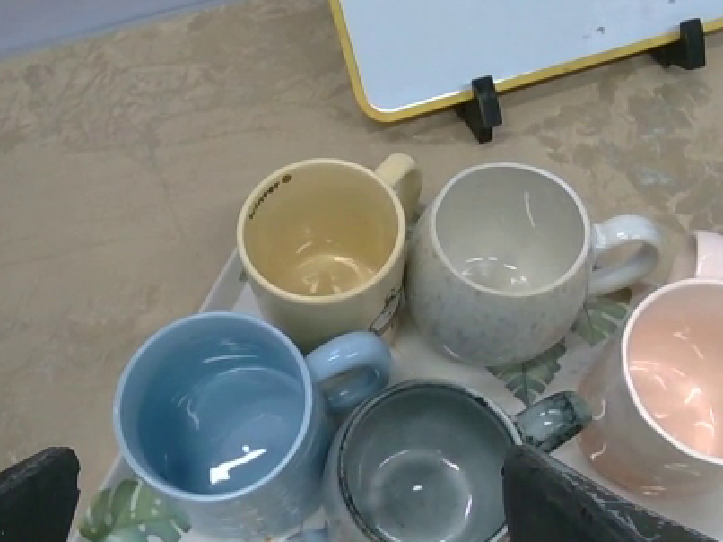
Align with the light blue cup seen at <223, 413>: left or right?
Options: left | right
left
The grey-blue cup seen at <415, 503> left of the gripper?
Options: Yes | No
No
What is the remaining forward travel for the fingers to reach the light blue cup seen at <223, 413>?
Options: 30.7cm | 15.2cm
15.2cm
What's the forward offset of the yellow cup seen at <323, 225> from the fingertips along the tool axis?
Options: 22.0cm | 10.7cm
22.0cm
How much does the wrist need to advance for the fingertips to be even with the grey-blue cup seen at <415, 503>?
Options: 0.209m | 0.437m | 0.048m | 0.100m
0.100m
